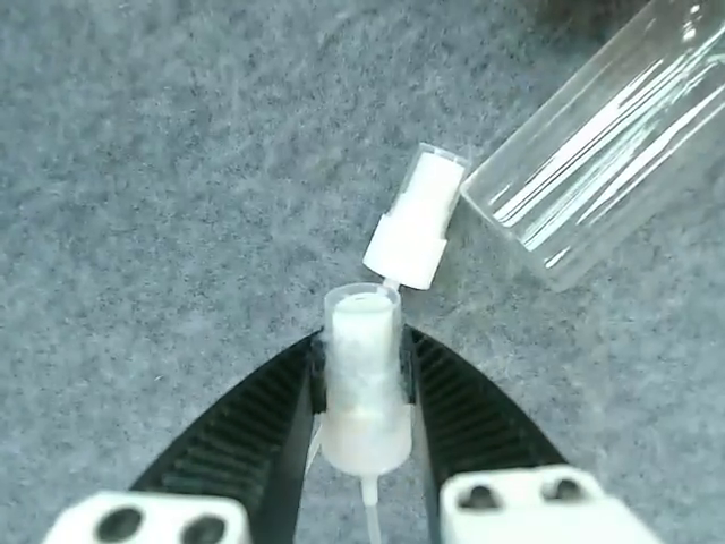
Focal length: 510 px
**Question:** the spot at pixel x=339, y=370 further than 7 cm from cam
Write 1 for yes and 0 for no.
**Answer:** 1

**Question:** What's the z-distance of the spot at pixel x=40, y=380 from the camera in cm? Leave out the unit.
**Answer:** 19.9

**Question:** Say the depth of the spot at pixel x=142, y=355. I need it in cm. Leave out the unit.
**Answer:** 19.1

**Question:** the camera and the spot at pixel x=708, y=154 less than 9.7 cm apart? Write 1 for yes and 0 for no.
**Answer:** 0

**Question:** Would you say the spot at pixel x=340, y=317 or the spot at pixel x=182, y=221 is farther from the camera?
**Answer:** spot at pixel x=182, y=221

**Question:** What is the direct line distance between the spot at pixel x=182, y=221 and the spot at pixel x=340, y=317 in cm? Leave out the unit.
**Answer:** 7.9

